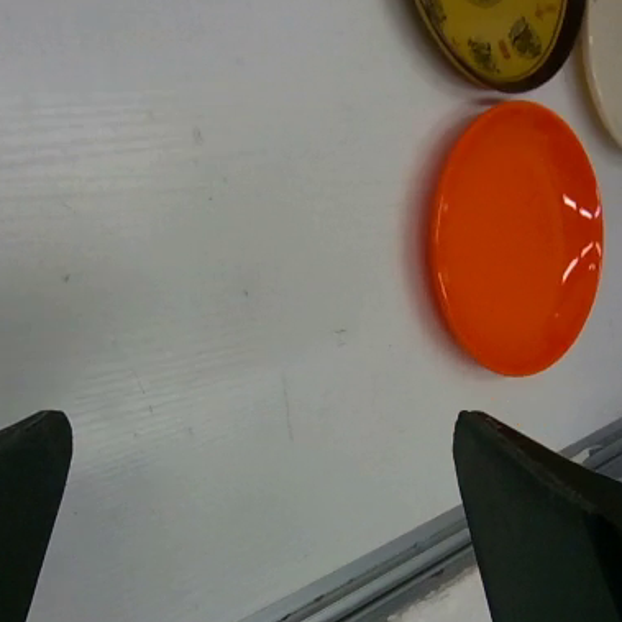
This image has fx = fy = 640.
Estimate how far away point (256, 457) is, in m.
0.280
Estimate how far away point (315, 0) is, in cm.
27.7
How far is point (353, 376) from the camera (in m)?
0.308
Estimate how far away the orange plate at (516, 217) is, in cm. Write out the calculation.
True size ≈ 14.9 cm
Opposite edges: (516, 102), (516, 375)
Size in pixels = 375 − 102 = 273 px
Depth = focal length × true size ÷ size in pixels = 640 × 14.9 ÷ 273 = 34.9 cm
